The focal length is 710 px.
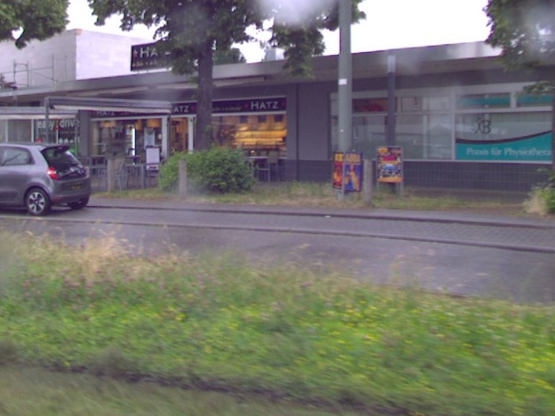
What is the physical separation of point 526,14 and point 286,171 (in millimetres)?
12545

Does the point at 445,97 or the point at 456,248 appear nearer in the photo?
the point at 456,248

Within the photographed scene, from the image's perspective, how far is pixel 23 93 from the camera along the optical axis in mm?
30452

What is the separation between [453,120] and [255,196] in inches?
259

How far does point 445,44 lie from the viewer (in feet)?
63.4

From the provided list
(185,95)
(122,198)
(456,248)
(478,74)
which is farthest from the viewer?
(185,95)

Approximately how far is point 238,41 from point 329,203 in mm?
4386

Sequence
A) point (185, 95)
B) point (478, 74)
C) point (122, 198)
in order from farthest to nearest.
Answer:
point (185, 95) > point (478, 74) > point (122, 198)

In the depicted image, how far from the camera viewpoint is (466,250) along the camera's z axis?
9.97 metres

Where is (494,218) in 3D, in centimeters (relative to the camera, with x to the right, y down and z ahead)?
(381, 14, 1341)

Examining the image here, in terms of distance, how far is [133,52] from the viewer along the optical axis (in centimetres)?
3249

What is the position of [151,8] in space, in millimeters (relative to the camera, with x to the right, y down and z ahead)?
(-3164, -4823, 17224)

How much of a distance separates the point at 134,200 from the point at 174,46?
164 inches

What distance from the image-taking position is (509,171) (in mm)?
20152

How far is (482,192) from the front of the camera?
65.0ft

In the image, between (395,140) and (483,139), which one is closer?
(395,140)

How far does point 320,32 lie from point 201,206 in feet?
18.2

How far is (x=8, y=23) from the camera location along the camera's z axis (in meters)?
22.9

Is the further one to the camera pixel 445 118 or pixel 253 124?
pixel 253 124

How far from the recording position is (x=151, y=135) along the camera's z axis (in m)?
28.1

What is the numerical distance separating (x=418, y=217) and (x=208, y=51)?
7.97m

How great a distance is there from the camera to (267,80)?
76.1ft

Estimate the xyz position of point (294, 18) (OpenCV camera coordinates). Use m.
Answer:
(0.39, -4.24, 16.30)
